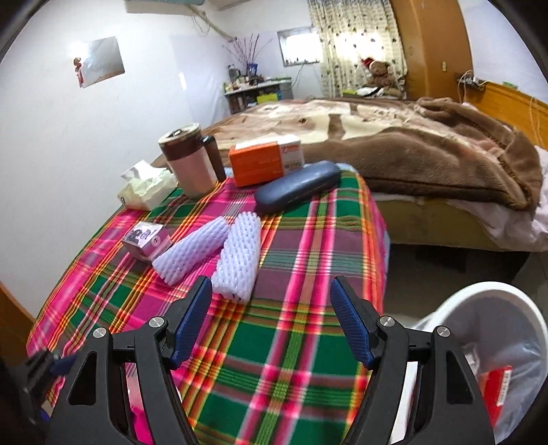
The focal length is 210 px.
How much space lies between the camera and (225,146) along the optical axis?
81.9 centimetres

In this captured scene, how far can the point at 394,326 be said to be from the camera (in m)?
0.07

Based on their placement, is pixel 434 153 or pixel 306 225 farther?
pixel 434 153

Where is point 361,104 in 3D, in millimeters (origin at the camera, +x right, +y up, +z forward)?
(670, 888, 1233)

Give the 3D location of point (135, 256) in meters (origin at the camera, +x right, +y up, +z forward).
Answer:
(-0.208, -0.047, 0.281)

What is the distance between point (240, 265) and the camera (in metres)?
0.20

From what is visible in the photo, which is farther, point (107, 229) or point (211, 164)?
point (107, 229)

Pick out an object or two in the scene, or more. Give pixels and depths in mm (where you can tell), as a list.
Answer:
- brown blanket [411,147]: 440 mm
- white trash bin [507,308]
- orange box [264,161]: 349 mm
- tissue pack [147,188]: 386 mm
- small purple box [146,240]: 255 mm
- dark glasses case [296,192]

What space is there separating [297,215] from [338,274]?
116mm

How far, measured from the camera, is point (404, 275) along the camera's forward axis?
669 millimetres

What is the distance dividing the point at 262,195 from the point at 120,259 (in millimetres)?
265

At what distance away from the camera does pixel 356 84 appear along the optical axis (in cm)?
189.3

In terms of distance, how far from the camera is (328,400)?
11.2 centimetres

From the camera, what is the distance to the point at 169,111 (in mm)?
1492

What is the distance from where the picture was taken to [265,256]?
0.24 meters

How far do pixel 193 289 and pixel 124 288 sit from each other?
228 millimetres

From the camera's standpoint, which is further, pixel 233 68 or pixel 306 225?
pixel 233 68

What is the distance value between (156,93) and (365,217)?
1.85 meters
